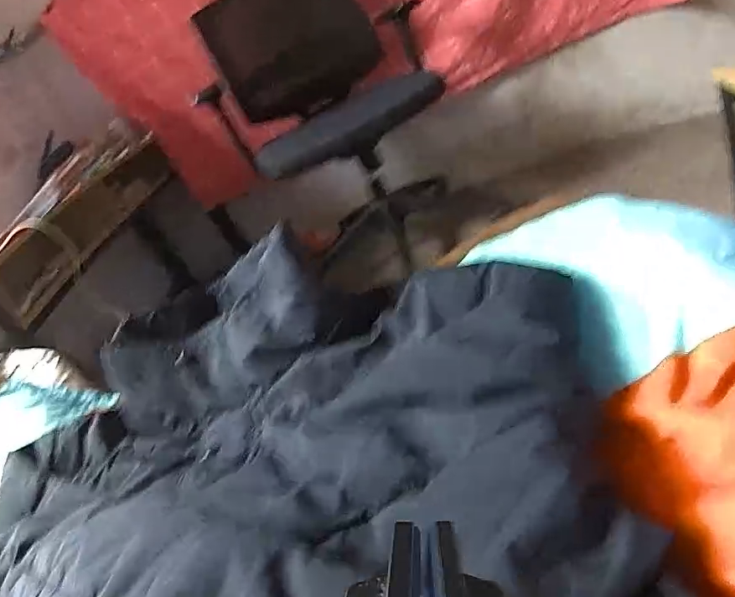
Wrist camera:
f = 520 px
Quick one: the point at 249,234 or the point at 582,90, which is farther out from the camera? point at 249,234
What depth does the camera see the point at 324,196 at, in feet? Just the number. 6.0
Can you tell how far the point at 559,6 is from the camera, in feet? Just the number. 4.6
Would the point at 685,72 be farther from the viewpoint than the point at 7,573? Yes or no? yes
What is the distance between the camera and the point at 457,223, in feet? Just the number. 5.2
